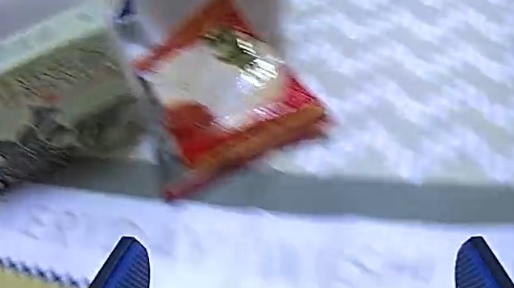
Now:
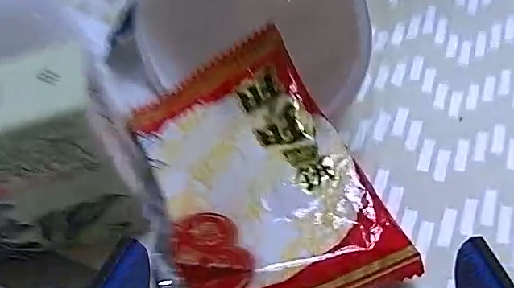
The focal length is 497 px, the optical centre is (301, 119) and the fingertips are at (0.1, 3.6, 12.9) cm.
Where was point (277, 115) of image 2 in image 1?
[231, 46]
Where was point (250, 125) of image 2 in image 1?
[213, 54]
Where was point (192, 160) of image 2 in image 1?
[176, 79]
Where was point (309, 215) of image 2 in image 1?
[256, 94]
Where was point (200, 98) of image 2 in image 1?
[179, 44]
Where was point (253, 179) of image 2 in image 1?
[217, 81]
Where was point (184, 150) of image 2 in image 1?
[171, 74]
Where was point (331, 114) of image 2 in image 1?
[267, 40]
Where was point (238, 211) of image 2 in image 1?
[209, 100]
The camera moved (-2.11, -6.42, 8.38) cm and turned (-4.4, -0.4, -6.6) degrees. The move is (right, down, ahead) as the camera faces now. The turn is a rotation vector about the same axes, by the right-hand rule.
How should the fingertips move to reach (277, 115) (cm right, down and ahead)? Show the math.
Match in image 1: (231, 46)
Lens distortion: small
Corrected for the turn = (231, 46) rotated by (4.4, 0.4, 6.6) degrees = (245, -1)
Parallax in y = -1 - 115 = -116 px
Pixels from centre = -1 - 119 = -120 px
Depth = (focal length * move down - pixels from centre * move ahead) / parallax = (497 * (-6.42) - (-120) * 8.38) / (-116) = (-3190.74 - (-1005.6)) / (-116) = -2185.14 / (-116) = 18.8 cm
Right of the camera = (x - centre x) * depth / focal length = (277 - 301) * 18.8 / 497 = -0.9 cm
Down from the camera = (y - centre y) * depth / focal length = (115 - 119) * 18.8 / 497 = -0.2 cm
Offset = (right, down, depth) - fingertips = (-0.9, -0.2, 18.8) - (0.1, 3.6, 12.9) = (-1.0, -3.8, 5.9) cm
Is that point where the fingertips would close? no
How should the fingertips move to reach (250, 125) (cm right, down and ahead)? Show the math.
Match in image 1: (213, 54)
Lens distortion: small
Corrected for the turn = (213, 54) rotated by (4.4, 0.4, 6.6) degrees = (226, 5)
Parallax in y = 5 - 125 = -120 px
Pixels from centre = 5 - 119 = -114 px
Depth = (focal length * move down - pixels from centre * move ahead) / parallax = (497 * (-6.42) - (-114) * 8.38) / (-120) = (-3190.74 - (-955.32)) / (-120) = -2235.42 / (-120) = 18.6 cm
Right of the camera = (x - centre x) * depth / focal length = (250 - 301) * 18.6 / 497 = -1.9 cm
Down from the camera = (y - centre y) * depth / focal length = (125 - 119) * 18.6 / 497 = 0.2 cm
Offset = (right, down, depth) - fingertips = (-1.9, 0.2, 18.6) - (0.1, 3.6, 12.9) = (-2.0, -3.4, 5.7) cm
Is that point where the fingertips would close? no
